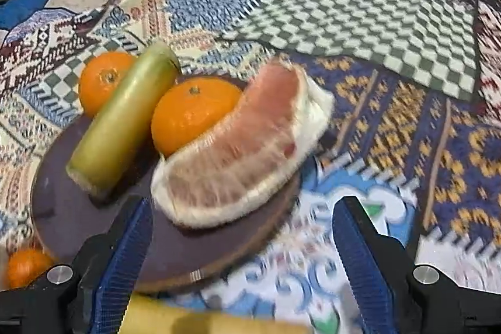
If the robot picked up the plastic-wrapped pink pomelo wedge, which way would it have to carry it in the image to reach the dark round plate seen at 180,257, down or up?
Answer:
down
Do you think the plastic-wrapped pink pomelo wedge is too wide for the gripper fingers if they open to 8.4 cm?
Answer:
no
